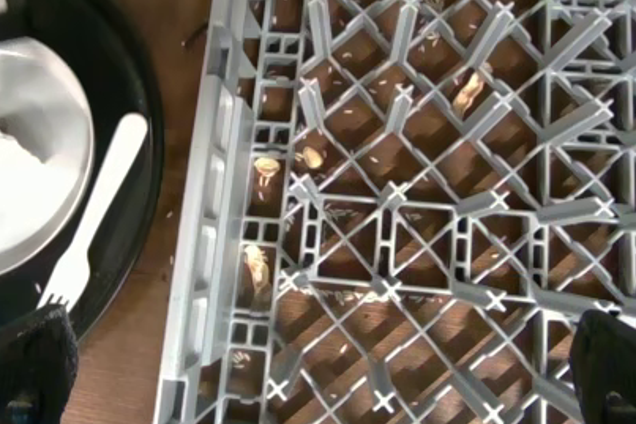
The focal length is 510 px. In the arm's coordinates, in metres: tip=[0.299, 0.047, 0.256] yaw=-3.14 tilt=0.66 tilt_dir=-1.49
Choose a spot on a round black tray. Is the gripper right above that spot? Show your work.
Round black tray: at (76, 21)
Spot straight below the gripper: (338, 285)
Gap right in the image ~ -0.207 m
Gap up in the image ~ 0.198 m
Image right, in the arm's axes = (cos(yaw), sin(yaw)) = (cos(-3.14), sin(-3.14)) = (-1.000, -0.002)
Image up, in the arm's axes = (-sin(yaw), cos(yaw)) = (0.002, -1.000)
Move = gap right * image right + gap up * image up = -0.207 * (-1.000, -0.002) + 0.198 * (0.002, -1.000) = (0.207, -0.198) m
Target = tip + move = (0.299, 0.047) + (0.207, -0.198) = (0.506, -0.151) m
Length of the move = sqrt(0.207**2 + (-0.198)**2) = 0.286 m
Lined up (within 0.02 m)? 0.286 >= 0.02, so no
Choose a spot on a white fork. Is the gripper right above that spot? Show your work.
White fork: at (70, 279)
Spot straight below the gripper: (338, 285)
Gap right in the image ~ -0.186 m
Gap up in the image ~ 0.001 m
Image right, in the arm's axes = (cos(yaw), sin(yaw)) = (cos(-3.14), sin(-3.14)) = (-1.000, -0.002)
Image up, in the arm's axes = (-sin(yaw), cos(yaw)) = (0.002, -1.000)
Move = gap right * image right + gap up * image up = -0.186 * (-1.000, -0.002) + 0.001 * (0.002, -1.000) = (0.186, -0.001) m
Target = tip + move = (0.299, 0.047) + (0.186, -0.001) = (0.485, 0.046) m
Length of the move = sqrt(0.186**2 + (-0.001)**2) = 0.186 m
Lined up (within 0.02 m)? 0.186 >= 0.02, so no
